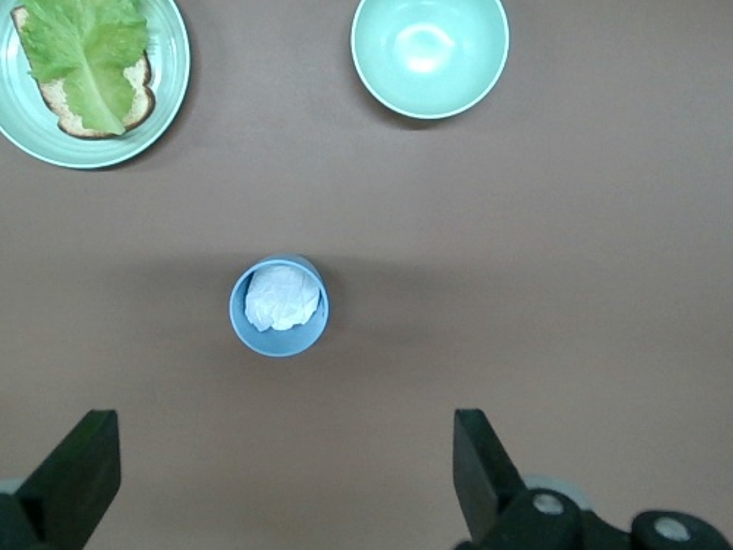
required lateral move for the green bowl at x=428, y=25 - right
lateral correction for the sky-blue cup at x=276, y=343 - left
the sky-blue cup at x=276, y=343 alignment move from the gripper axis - 3.1 cm left / 8.2 cm down
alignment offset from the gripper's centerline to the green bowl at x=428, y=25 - 10.7 cm right / 19.8 cm up
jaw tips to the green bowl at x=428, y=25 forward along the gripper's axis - 38.1 cm
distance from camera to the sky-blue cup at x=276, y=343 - 48.4 cm
